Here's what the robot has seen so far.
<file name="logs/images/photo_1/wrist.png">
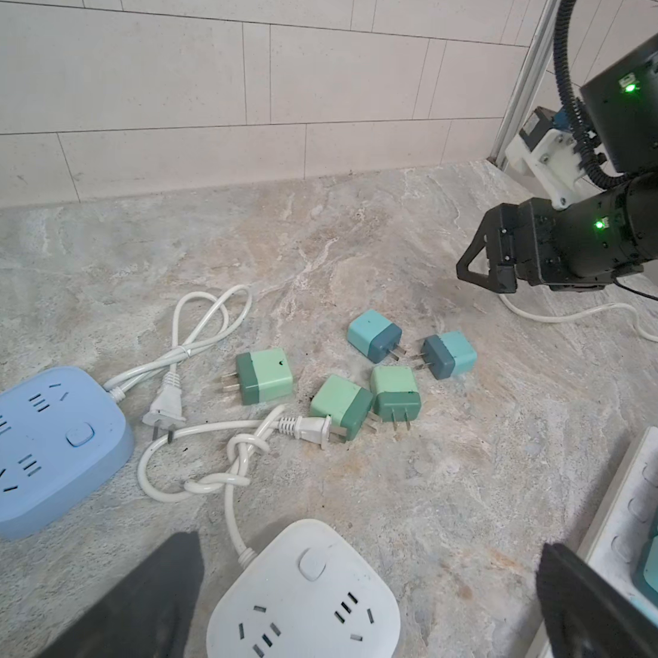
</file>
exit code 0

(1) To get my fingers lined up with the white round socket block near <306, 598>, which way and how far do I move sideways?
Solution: 37mm to the left.
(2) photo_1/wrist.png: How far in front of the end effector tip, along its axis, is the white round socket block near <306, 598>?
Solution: Approximately 91mm.
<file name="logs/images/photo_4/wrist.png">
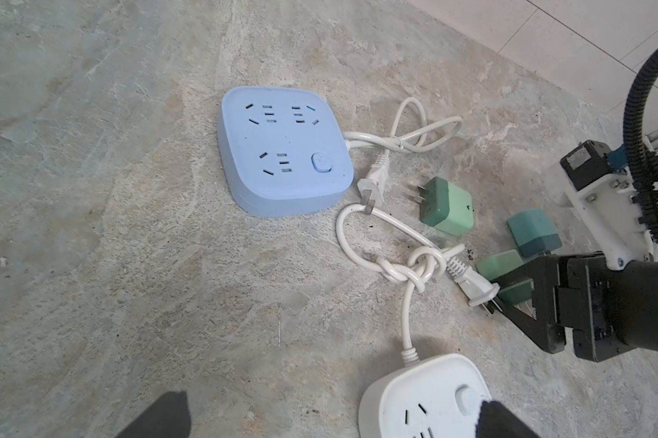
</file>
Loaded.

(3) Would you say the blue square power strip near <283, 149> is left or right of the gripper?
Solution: Left.
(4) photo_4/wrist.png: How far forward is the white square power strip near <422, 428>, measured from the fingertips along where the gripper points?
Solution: Approximately 74mm.
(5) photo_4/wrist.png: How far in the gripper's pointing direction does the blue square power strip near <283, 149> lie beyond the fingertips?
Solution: Approximately 191mm.
